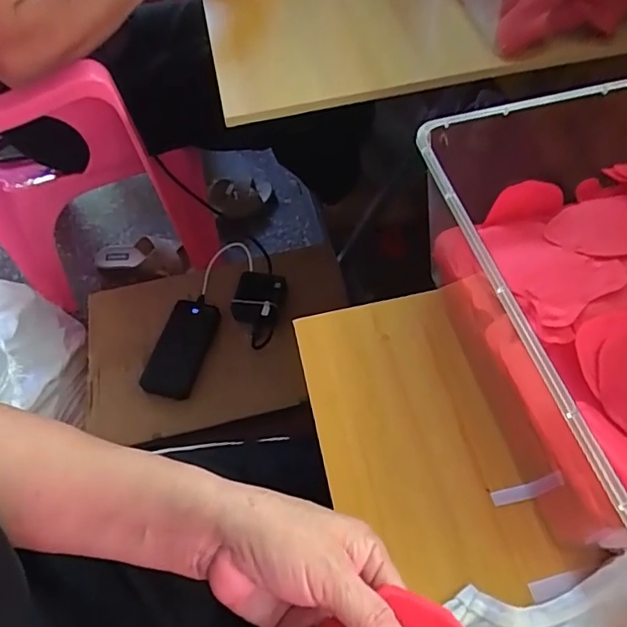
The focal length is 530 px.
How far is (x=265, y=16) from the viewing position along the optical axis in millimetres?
705

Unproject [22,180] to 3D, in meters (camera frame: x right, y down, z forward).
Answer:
(-0.501, -0.229, 0.917)

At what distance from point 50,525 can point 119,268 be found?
898 mm

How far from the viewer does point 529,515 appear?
375 millimetres

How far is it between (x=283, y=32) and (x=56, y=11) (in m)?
0.310

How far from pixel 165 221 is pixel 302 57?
0.514m

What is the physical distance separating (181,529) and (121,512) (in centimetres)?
3.6

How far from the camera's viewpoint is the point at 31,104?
67.2cm

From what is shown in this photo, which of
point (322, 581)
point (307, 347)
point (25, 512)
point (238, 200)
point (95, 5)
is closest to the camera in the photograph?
point (322, 581)

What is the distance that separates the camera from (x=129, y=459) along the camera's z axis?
30.9cm

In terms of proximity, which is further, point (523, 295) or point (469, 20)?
point (469, 20)

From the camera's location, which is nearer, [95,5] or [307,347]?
[307,347]

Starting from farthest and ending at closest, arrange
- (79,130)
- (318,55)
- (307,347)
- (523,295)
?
(318,55) > (79,130) > (307,347) > (523,295)

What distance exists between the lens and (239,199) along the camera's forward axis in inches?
48.52

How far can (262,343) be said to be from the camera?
82.3 cm

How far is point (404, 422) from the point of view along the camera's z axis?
0.434 meters

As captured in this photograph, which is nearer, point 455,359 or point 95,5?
point 455,359

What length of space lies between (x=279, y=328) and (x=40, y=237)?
48.2cm

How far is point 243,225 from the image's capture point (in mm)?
1228

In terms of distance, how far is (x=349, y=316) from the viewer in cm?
47.0

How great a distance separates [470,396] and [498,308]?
7.0 cm

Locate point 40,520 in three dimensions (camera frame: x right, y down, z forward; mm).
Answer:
(-153, 116, 298)

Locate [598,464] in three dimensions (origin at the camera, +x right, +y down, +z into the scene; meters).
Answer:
(0.133, 0.071, 0.249)
